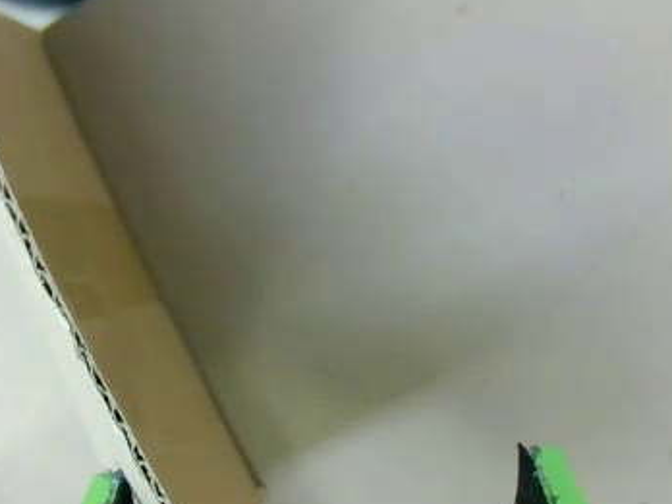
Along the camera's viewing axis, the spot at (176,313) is 30.9 centimeters out.
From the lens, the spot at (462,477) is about 28.7 centimeters away.
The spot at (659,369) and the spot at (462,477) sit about 9.7 centimeters from each other.
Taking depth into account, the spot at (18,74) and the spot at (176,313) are 12.8 centimeters apart.
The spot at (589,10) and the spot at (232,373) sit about 22.5 centimeters from each other.
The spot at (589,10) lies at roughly 28.1 centimeters from the camera.
